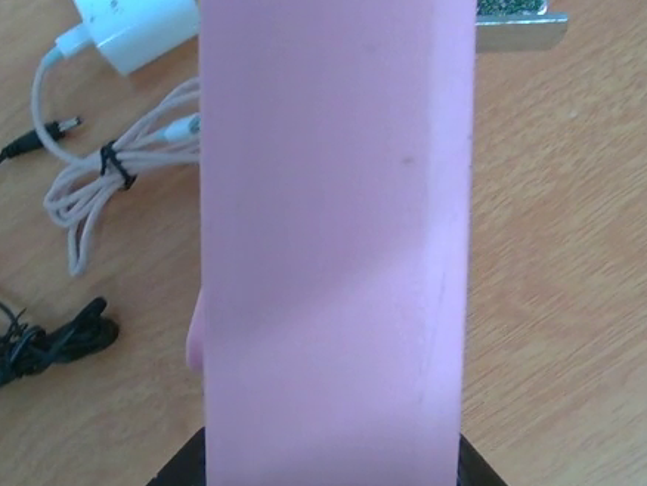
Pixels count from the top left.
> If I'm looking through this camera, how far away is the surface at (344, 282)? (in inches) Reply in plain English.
The z-distance from the camera to the surface at (344, 282) is 2.4 inches.
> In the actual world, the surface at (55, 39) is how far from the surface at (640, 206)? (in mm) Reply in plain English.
Taking depth into account, the surface at (55, 39) and the surface at (640, 206) are 251 millimetres apart.
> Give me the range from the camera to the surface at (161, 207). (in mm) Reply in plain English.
From where the picture was taken, the surface at (161, 207) is about 231 millimetres away.
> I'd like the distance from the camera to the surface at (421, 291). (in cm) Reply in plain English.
The distance from the camera to the surface at (421, 291) is 6.0 centimetres.
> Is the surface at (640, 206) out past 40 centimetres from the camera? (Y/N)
N
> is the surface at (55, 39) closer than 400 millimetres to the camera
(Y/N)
Y
